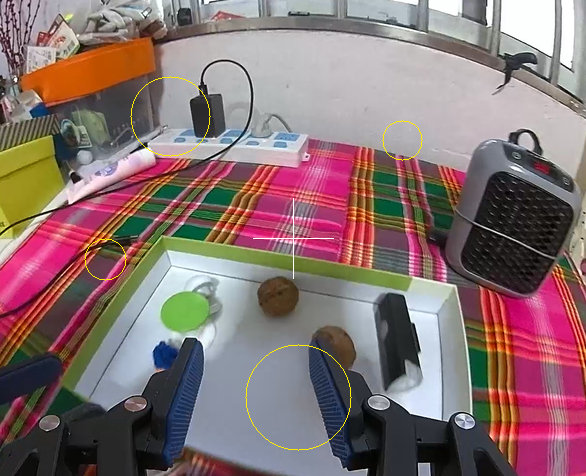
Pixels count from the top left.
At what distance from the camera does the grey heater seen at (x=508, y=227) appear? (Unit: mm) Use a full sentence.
The grey heater seen at (x=508, y=227) lies at roughly 201 millimeters from the camera.
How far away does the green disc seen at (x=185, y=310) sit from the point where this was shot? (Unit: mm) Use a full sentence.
The distance between the lens and the green disc seen at (x=185, y=310) is 179 millimeters.
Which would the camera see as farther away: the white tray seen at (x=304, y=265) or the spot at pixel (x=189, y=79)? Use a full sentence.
For the white tray seen at (x=304, y=265) versus the spot at pixel (x=189, y=79), the deeper object is the spot at pixel (x=189, y=79).
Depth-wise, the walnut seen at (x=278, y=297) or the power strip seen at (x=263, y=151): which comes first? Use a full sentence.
Of the walnut seen at (x=278, y=297) and the power strip seen at (x=263, y=151), the shallower in depth is the walnut.
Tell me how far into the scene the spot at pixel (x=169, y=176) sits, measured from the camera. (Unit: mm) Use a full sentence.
The z-distance from the camera to the spot at pixel (x=169, y=176) is 390 millimeters.
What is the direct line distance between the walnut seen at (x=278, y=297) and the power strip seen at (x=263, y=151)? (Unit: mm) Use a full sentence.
The real-world distance between the walnut seen at (x=278, y=297) and the power strip seen at (x=263, y=151) is approximately 256 millimeters.
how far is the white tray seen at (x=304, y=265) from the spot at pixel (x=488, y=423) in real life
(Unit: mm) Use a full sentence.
The distance from the spot at pixel (x=488, y=423) to the white tray seen at (x=304, y=265) is 184 millimeters.
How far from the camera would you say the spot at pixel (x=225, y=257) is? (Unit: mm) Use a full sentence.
Relative to the camera, the spot at pixel (x=225, y=257) sits at a depth of 229 millimeters.
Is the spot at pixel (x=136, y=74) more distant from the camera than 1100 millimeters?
no
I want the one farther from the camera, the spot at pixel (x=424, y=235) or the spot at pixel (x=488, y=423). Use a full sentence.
Depth comparison of the spot at pixel (x=424, y=235) and the spot at pixel (x=488, y=423): the farther is the spot at pixel (x=424, y=235).
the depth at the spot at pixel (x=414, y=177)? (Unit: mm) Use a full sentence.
The camera is separated from the spot at pixel (x=414, y=177) by 411 millimeters.
